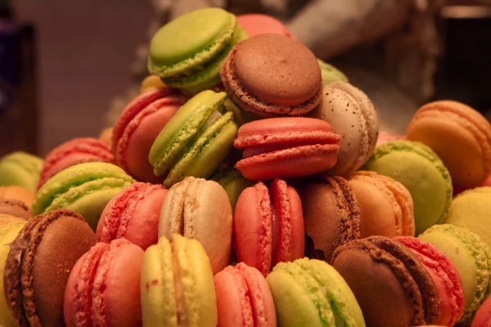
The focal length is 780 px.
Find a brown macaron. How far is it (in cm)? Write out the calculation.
Location: (272, 76)
Edges: (222, 64), (322, 88)
Size in the image = √((322 − 222)² + (88 − 64)²) = 103 px
Actual size ≈ 4.6 cm
Depth = focal length × actual size / size in the image = 780 × 4.6 / 103 = 34.8 cm
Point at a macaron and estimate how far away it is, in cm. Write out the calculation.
Location: (286, 148)
Edges: (236, 148), (338, 144)
Size in the image = √((338 − 236)² + (148 − 144)²) = 102 px
Actual size ≈ 4.3 cm
Depth = focal length × actual size / size in the image = 780 × 4.3 / 102 = 32.9 cm
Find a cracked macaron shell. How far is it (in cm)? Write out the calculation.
Location: (82, 190)
Edges: (33, 203), (131, 177)
Size in the image = √((131 − 33)² + (203 − 177)²) = 101 px
Actual size ≈ 4.6 cm
Depth = focal length × actual size / size in the image = 780 × 4.6 / 101 = 35.5 cm
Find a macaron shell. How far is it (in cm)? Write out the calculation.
Location: (200, 217)
Edges: (175, 185), (229, 259)
Size in the image = √((229 − 175)² + (259 − 185)²) = 92 px
Actual size ≈ 3.7 cm
Depth = focal length × actual size / size in the image = 780 × 3.7 / 92 = 31.4 cm
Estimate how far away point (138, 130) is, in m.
0.365
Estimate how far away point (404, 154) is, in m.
0.376
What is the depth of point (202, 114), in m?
0.346
